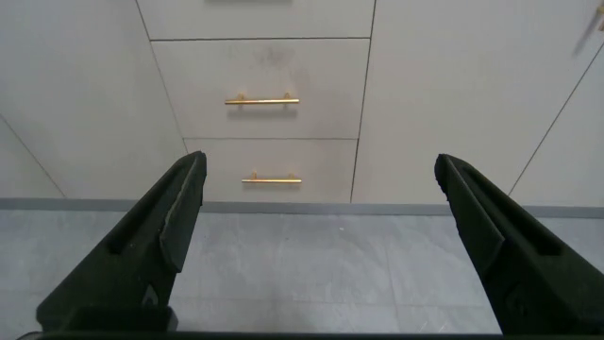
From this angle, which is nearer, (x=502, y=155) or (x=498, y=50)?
(x=498, y=50)

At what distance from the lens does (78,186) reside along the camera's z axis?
87.6 centimetres

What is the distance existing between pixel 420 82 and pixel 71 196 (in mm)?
1009

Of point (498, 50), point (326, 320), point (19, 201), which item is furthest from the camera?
point (19, 201)

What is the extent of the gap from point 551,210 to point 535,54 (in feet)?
1.852

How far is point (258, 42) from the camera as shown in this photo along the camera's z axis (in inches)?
22.00

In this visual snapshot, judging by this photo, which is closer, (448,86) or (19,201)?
(448,86)

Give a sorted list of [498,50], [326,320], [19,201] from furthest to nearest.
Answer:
[19,201], [326,320], [498,50]

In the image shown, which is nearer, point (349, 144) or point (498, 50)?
point (498, 50)

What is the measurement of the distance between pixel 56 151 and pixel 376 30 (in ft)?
2.669

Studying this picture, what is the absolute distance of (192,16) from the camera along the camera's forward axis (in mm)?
527

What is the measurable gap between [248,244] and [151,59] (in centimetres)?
52.9

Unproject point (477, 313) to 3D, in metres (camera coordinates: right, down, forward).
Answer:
(0.418, 0.338, 0.717)

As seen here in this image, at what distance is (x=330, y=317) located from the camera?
29.06 inches

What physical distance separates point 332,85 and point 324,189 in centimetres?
32.5

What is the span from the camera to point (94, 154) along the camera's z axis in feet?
2.544

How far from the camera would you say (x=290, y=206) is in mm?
918

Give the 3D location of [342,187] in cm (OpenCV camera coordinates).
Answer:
(11.7, 4.9, 84.8)

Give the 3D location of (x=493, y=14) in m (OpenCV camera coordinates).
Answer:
(0.330, -0.264, 0.518)

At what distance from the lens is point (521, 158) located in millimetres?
766

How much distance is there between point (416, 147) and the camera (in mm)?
739

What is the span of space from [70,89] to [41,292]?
55.6 centimetres

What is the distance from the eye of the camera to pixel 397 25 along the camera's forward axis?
53.4 cm
